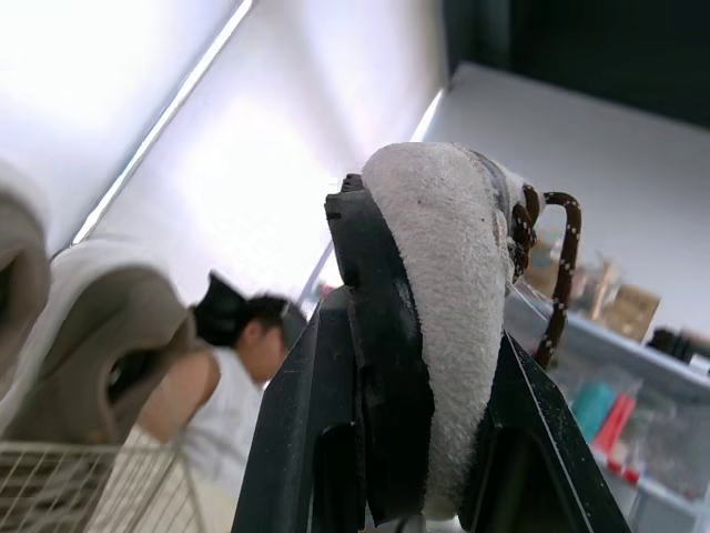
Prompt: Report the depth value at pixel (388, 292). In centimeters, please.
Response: 6.4

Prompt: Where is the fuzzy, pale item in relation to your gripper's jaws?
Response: The fuzzy, pale item is held between your gripper's jaws.

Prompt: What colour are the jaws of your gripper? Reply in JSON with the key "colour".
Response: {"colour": "black"}

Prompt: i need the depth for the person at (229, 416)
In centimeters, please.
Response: 103.6

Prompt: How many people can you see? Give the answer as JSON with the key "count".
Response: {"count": 1}

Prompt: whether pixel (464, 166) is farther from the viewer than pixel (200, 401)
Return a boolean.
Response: false

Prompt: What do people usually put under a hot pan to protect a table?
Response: A trivet or heat-proof mat

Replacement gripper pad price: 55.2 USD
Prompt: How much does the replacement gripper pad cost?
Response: The replacement gripper pad costs 55.2 USD.

